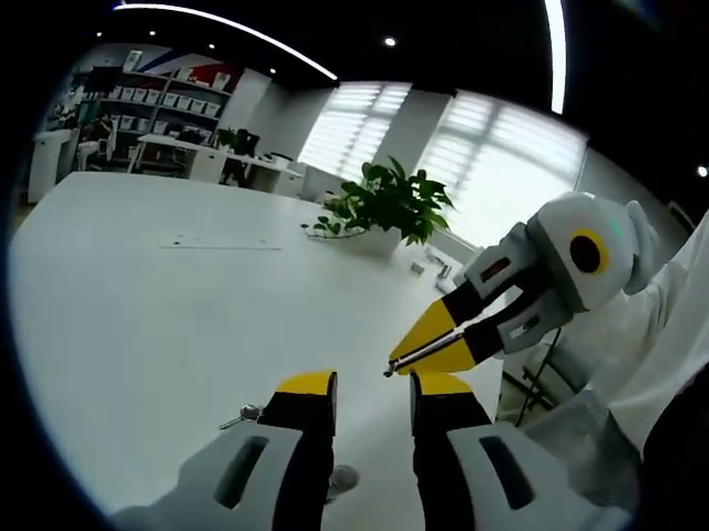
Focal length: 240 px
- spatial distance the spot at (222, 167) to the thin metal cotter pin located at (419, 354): 9 feet
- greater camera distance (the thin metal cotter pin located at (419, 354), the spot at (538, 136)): The spot at (538, 136)
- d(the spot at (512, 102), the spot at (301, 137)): 12 feet
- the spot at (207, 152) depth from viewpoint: 6 feet
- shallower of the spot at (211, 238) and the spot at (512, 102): The spot at (211, 238)
